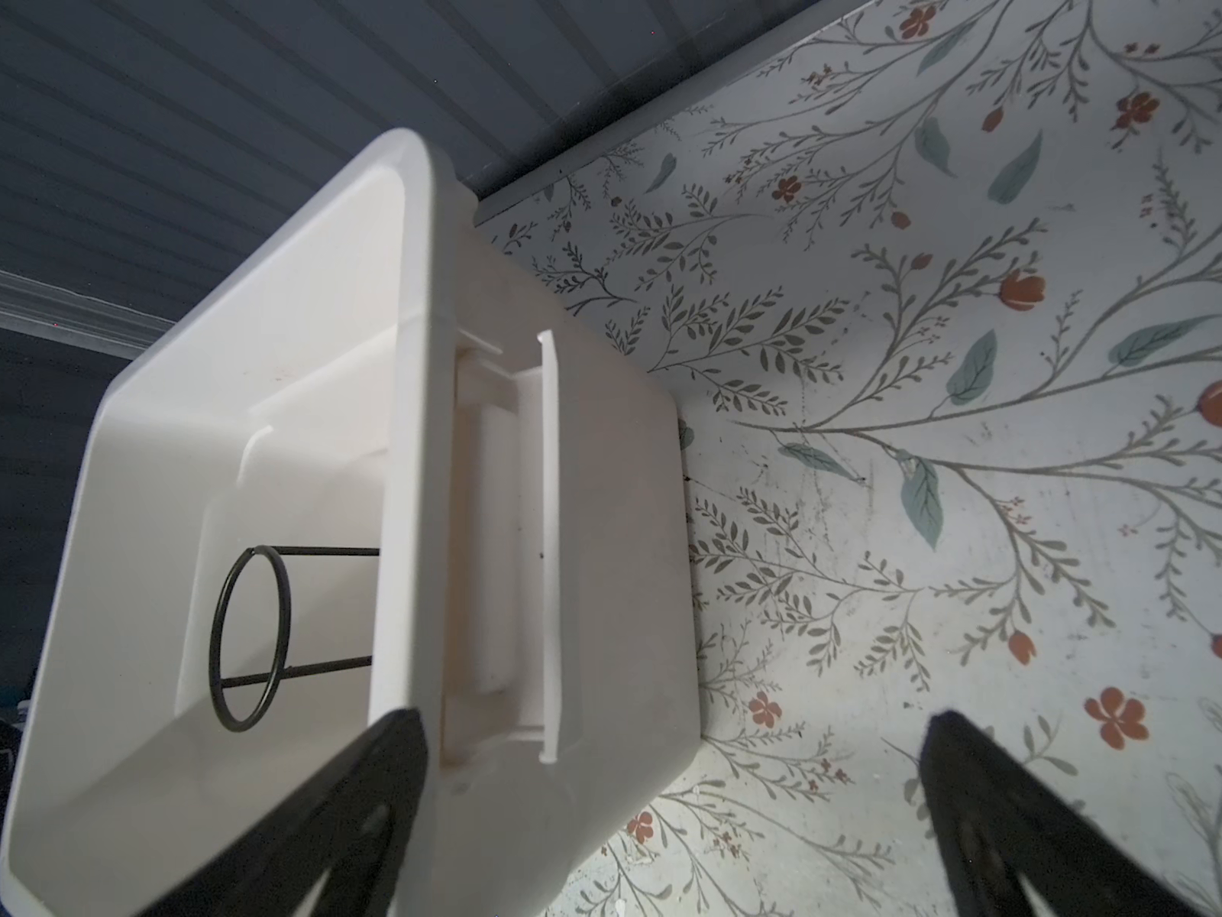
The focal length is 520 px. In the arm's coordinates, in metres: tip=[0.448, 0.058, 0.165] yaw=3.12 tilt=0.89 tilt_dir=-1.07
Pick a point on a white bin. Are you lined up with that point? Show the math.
White bin: at (377, 313)
Spot straight below the gripper: (853, 659)
Offset right in the image ≈ -0.162 m
Offset up in the image ≈ 0.138 m
Image right, in the arm's axes = (cos(yaw), sin(yaw)) = (cos(3.12), sin(3.12)) = (-1.000, 0.022)
Image up, in the arm's axes = (-sin(yaw), cos(yaw)) = (-0.022, -1.000)
Move = offset right · image right + offset up · image up = -0.162 · (-1.000, 0.022) + 0.138 · (-0.022, -1.000) = (0.159, -0.142) m
Target = tip + move = (0.448, 0.058) + (0.159, -0.142) = (0.607, -0.084) m
Distance to move = √(0.159² + (-0.142)²) = 0.213 m
Lined up (within 0.02 m)? 0.213 ≥ 0.02, so no
